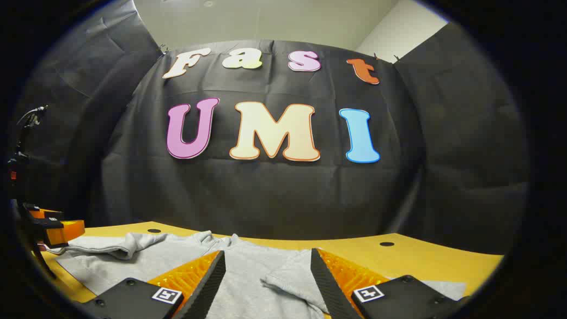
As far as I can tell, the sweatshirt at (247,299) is 0.191 m from the camera.
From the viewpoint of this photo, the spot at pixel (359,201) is 0.672 m away.
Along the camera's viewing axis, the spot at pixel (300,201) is 0.664 m out.
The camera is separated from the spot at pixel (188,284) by 0.064 m.
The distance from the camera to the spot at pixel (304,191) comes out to 0.672 m.
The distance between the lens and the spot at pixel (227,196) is 0.656 m.
